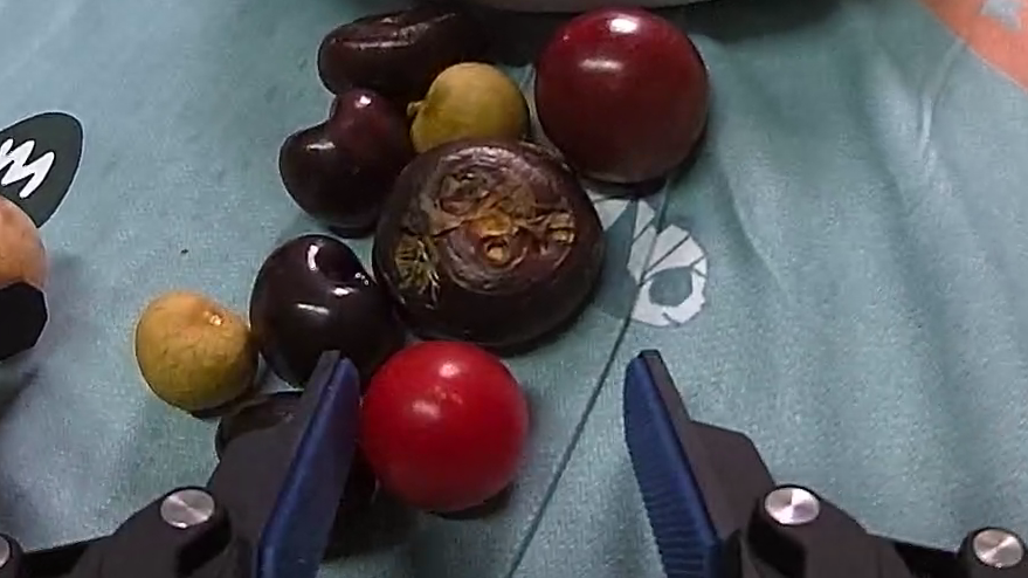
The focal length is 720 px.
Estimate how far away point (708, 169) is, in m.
0.162
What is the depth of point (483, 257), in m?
0.136
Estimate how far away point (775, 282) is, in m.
0.140
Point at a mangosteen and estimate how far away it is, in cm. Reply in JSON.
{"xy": [490, 245], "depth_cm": 13.7}
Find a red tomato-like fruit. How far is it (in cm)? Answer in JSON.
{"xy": [443, 419], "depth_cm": 11.2}
